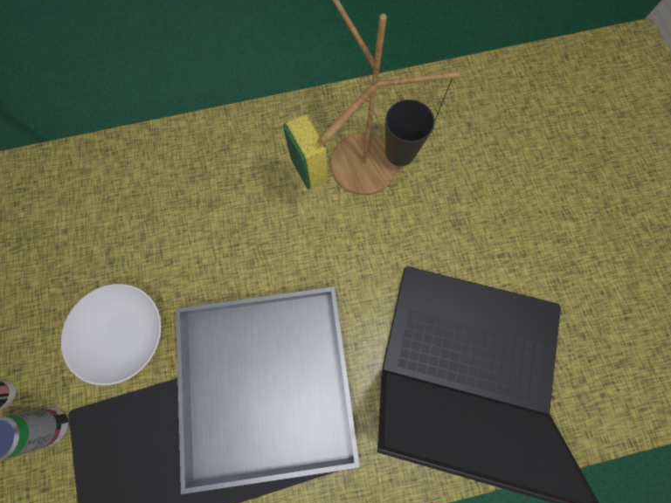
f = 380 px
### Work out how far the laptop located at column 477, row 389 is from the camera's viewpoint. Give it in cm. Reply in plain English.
71.3 cm from the camera.

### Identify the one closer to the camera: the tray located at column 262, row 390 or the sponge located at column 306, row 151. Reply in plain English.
It looks like the sponge is nearer.

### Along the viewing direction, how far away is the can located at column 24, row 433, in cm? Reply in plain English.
It's about 60.9 cm away.

